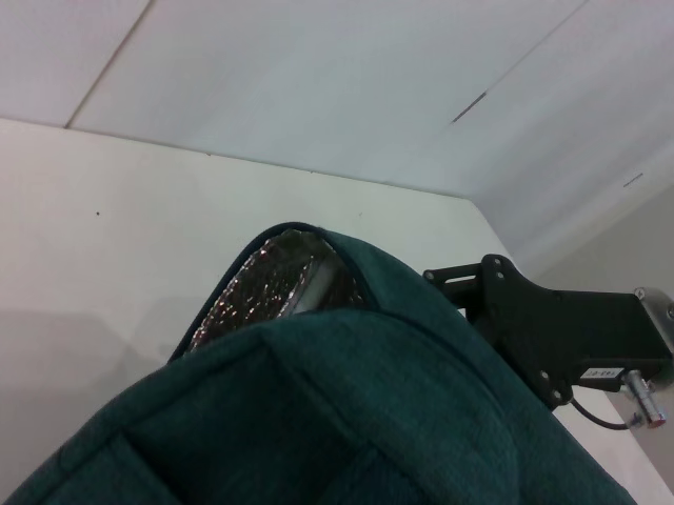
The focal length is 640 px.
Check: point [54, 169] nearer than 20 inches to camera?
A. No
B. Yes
B. Yes

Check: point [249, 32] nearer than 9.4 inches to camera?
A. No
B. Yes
A. No

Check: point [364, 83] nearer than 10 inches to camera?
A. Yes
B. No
B. No

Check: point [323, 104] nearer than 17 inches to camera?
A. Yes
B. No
B. No

